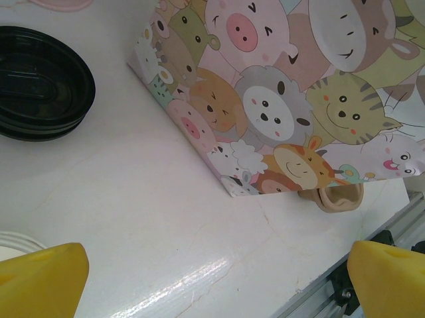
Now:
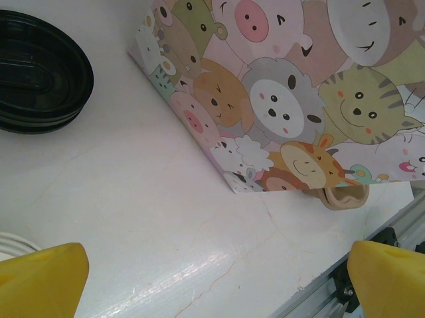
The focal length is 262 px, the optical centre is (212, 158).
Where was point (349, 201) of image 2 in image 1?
[344, 204]
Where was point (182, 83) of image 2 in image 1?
[179, 91]
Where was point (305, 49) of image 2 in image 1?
[292, 57]
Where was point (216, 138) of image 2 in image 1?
[213, 143]
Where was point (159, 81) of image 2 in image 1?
[157, 89]
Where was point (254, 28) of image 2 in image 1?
[245, 39]
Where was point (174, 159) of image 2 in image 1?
[173, 164]
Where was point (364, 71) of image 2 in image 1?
[346, 77]
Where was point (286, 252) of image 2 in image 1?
[283, 255]
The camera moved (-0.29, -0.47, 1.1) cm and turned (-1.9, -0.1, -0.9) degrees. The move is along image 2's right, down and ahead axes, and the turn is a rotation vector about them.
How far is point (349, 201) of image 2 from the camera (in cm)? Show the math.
In image 1: (344, 204)
Lens distortion: small
Corrected for the turn = (344, 204) rotated by (1.9, 0.1, 0.9) degrees = (343, 197)
Shift in x = 343 - 349 = -6 px, too small to triangulate
Depth ~ 36.0 cm
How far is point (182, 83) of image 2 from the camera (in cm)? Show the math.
In image 1: (179, 91)
Lens distortion: small
Corrected for the turn = (179, 91) rotated by (1.9, 0.1, 0.9) degrees = (180, 81)
Shift in x = 180 - 182 = -2 px, too small to triangulate
Depth ~ 25.1 cm
